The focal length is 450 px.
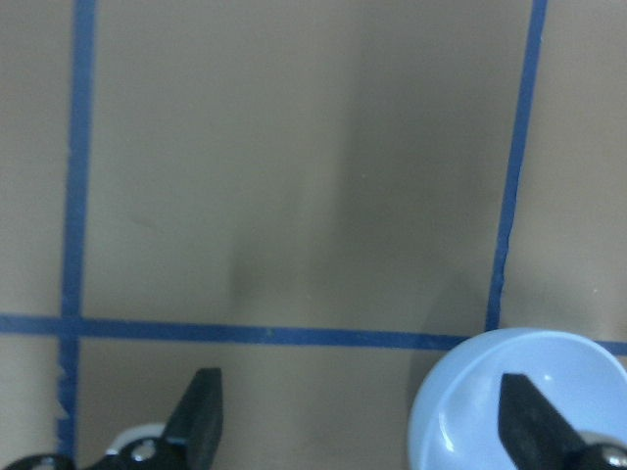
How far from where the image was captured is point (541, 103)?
288 millimetres

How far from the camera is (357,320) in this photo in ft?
0.91

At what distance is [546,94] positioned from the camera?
0.945 feet

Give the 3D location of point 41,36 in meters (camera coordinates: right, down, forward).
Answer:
(-0.135, -0.099, 0.223)

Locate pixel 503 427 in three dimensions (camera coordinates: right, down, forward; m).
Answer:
(0.059, 0.061, 0.144)

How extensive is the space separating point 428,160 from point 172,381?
0.648 ft

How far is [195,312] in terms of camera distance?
255mm

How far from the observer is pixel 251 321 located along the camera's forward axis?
0.26m

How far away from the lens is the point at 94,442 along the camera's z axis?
251mm

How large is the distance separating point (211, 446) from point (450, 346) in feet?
0.67

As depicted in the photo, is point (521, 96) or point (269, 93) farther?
point (521, 96)

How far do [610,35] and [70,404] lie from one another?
396 millimetres

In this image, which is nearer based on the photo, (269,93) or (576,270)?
(269,93)

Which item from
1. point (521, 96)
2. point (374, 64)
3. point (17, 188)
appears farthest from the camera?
point (521, 96)

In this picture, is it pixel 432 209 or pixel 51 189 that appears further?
pixel 432 209

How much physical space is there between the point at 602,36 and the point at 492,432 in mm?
266

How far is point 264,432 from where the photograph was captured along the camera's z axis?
27.2cm

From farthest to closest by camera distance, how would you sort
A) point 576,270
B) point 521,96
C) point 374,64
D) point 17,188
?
point 576,270, point 521,96, point 374,64, point 17,188

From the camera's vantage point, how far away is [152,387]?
0.835 feet

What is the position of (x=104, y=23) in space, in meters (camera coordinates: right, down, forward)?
(-0.107, -0.108, 0.229)

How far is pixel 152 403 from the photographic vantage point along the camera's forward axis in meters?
0.26

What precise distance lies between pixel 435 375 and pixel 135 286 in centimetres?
17.3

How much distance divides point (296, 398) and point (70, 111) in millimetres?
202
